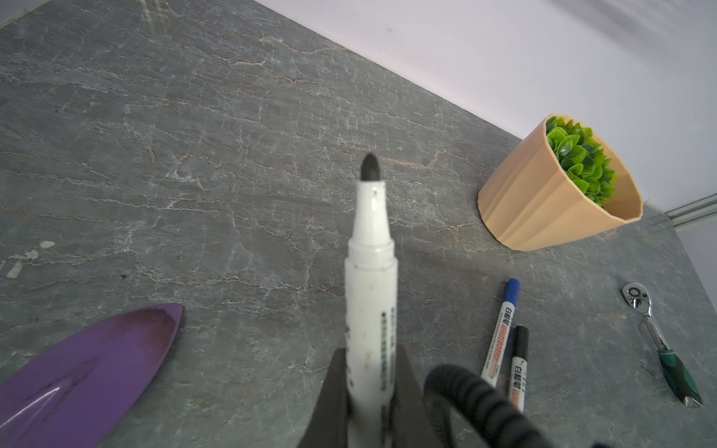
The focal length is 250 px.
Query: What distance separates the pen at x=371, y=271 from the camera?
Result: 6.0 cm.
Query: How far off is the spot at pixel x=121, y=119 from whoever took this picture?
Result: 24.7 cm.
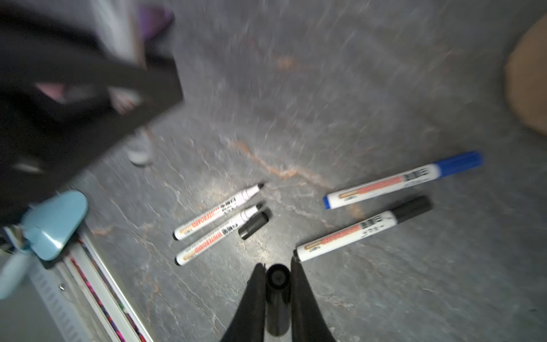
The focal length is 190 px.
Query: What distance separates the black pen cap at x=278, y=285 from the camera?
Result: 8.1 cm.
Query: How far off is the spot at pixel x=395, y=90 from whoever took this picture?
Result: 18.9 cm.
